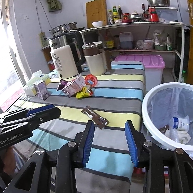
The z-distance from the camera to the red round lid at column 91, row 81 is 38.3 centimetres.
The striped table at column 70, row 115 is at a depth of 29.4 centimetres.
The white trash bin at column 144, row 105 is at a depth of 24.6 centimetres.
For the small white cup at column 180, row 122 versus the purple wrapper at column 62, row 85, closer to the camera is the small white cup.
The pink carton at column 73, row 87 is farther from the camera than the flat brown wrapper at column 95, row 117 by 8.1 centimetres.
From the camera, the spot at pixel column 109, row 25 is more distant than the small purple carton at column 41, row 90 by 44.5 centimetres.
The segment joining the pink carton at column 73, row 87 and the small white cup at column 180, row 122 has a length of 38.1 centimetres.
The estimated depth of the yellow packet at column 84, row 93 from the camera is 33.5 centimetres.
